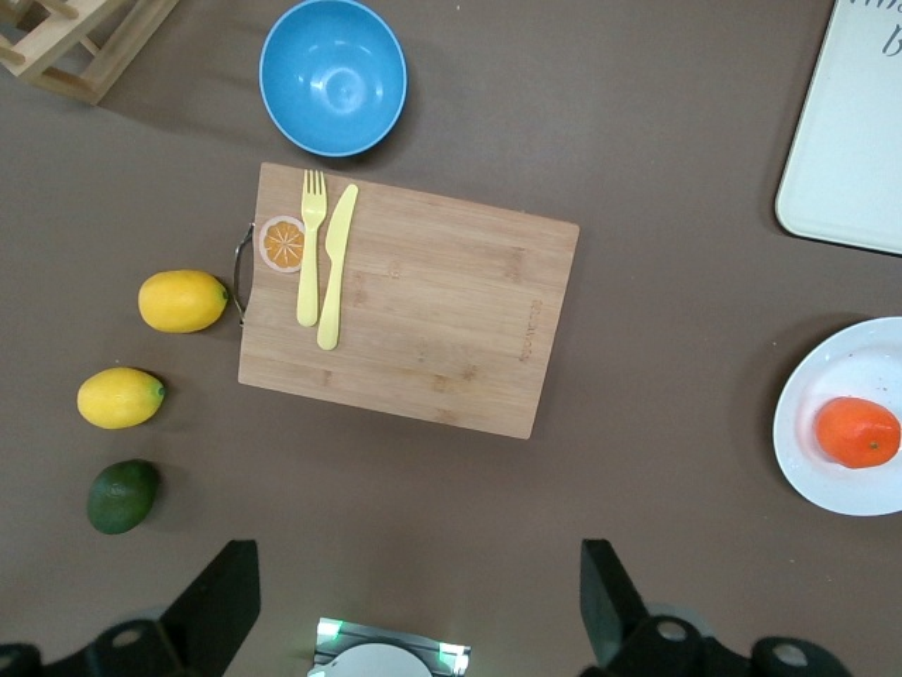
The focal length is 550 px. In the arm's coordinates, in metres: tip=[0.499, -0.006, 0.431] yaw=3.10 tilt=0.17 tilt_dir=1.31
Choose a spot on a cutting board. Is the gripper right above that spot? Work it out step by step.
Cutting board: pixel (455, 282)
Going straight down, the gripper lands at: (460, 301)
Gap right in the image: about -0.005 m
Gap up in the image: about 0.019 m
Image right, in the arm's axes = (cos(yaw), sin(yaw)) = (cos(3.10), sin(3.10)) = (-0.999, 0.042)
Image up, in the arm's axes = (-sin(yaw), cos(yaw)) = (-0.042, -0.999)
Move = gap right * image right + gap up * image up = -0.005 * (-0.999, 0.042) + 0.019 * (-0.042, -0.999) = (0.004, -0.019) m
Goal = tip + move = (0.499, -0.006) + (0.004, -0.019) = (0.503, -0.025) m
Length of the move = sqrt(0.004^2 + (-0.019)^2) = 0.019 m
Lined up (within 0.02 m)? 0.019 < 0.02, so yes
